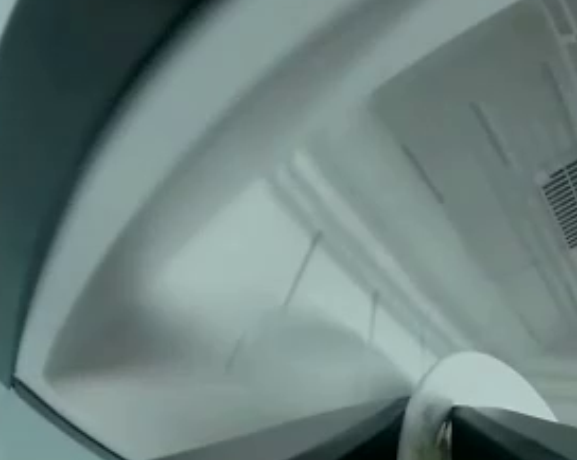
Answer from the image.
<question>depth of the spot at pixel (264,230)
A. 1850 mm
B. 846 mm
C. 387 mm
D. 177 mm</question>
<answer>D. 177 mm</answer>
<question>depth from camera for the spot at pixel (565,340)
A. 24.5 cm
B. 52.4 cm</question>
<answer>A. 24.5 cm</answer>
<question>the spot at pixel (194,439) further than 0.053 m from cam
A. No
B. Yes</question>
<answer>B. Yes</answer>
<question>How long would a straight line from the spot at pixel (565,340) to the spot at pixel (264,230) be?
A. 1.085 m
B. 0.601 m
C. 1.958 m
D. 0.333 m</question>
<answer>D. 0.333 m</answer>
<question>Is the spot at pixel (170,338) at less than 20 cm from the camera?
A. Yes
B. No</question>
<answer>A. Yes</answer>
